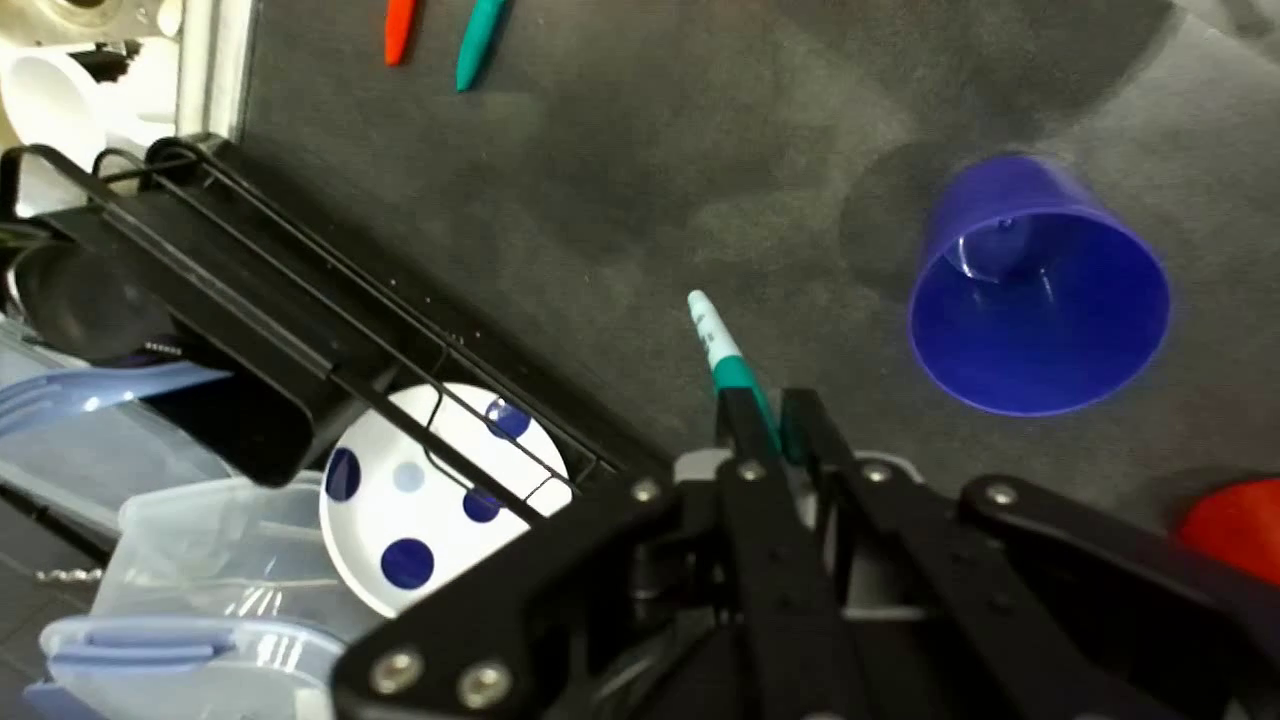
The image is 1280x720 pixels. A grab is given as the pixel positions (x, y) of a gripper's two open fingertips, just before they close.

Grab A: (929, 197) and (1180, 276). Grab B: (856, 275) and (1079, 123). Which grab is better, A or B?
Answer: A

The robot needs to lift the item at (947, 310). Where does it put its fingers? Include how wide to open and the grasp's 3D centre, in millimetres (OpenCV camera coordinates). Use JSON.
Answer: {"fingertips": [[901, 318], [1167, 251]], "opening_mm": 90, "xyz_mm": [143, -27, 274]}

